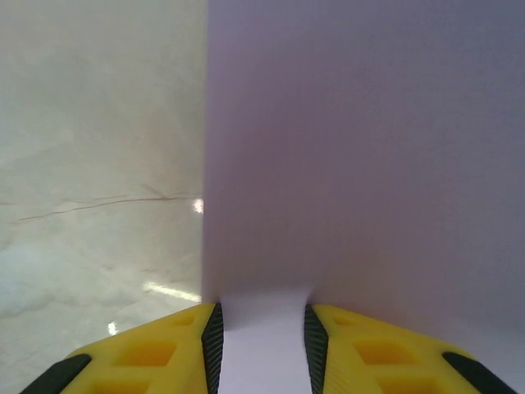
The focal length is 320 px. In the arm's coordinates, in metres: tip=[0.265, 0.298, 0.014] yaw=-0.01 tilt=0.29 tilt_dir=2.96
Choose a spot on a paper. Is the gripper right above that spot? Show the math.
Paper: pixel (361, 148)
Spot straight below the gripper: (266, 312)
Error right in the image ≈ 0.021 m
Error up in the image ≈ 0.051 m
Image right, in the arm's axes = (cos(yaw), sin(yaw)) = (cos(-0.01), sin(-0.01)) = (1.000, -0.010)
Image up, in the arm's axes = (-sin(yaw), cos(yaw)) = (0.010, 1.000)
Move = error right × image right + error up × image up = 0.021 × (1.000, -0.010) + 0.051 × (0.010, 1.000) = (0.022, 0.051) m
New position = tip + move = (0.265, 0.298) + (0.022, 0.051) = (0.287, 0.349) m
Length of the move = √(0.022² + 0.051²) = 0.056 m
Lined up (within 0.02 m)? 0.056 ≥ 0.02, so no
